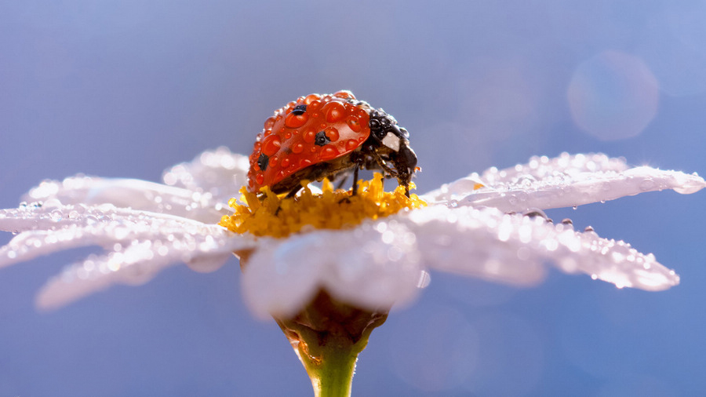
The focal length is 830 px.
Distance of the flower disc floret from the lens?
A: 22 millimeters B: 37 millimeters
B
